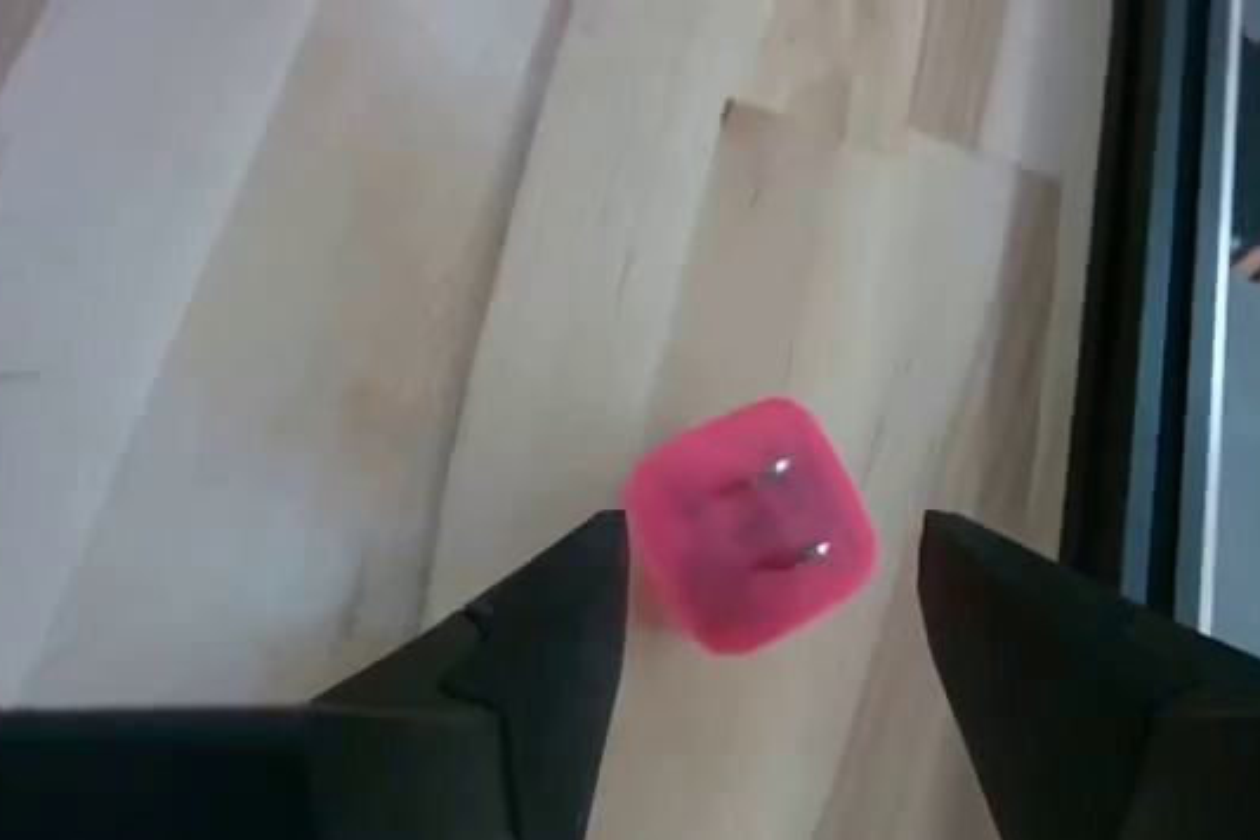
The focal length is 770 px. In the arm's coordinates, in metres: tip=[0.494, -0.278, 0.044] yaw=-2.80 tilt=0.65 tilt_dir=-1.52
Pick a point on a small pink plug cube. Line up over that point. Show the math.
Small pink plug cube: at (753, 539)
Spot straight below the gripper: (759, 558)
Offset right in the picture ≈ -0.001 m
Offset up in the picture ≈ 0.003 m
Picture right, in the arm's axes = (cos(yaw), sin(yaw)) = (cos(-2.80), sin(-2.80)) = (-0.942, -0.335)
Picture up, in the arm's axes = (-sin(yaw), cos(yaw)) = (0.335, -0.942)
Move = offset right · picture right + offset up · picture up = -0.001 · (-0.942, -0.335) + 0.003 · (0.335, -0.942) = (0.002, -0.002) m
Goal = tip + move = (0.494, -0.278) + (0.002, -0.002) = (0.496, -0.280) m
Length of the move = √(0.002² + (-0.002)²) = 0.003 m
Already lined up (within 0.02 m)? 0.003 < 0.02, so yes
